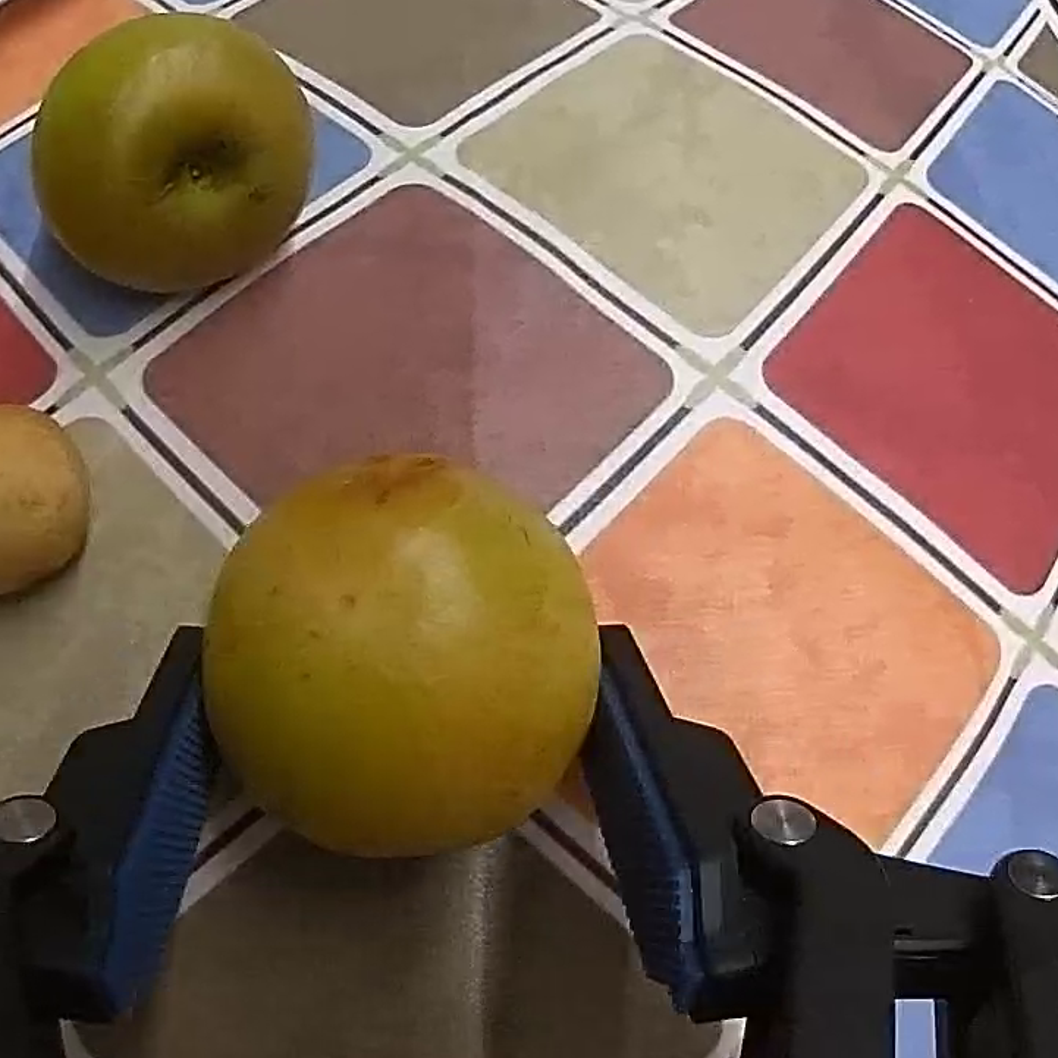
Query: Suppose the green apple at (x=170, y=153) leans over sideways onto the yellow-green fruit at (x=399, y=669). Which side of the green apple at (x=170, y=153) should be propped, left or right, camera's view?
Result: right
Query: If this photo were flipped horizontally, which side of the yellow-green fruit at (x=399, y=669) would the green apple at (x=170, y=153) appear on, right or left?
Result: right
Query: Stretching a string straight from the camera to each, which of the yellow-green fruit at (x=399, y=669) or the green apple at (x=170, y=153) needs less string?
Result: the yellow-green fruit
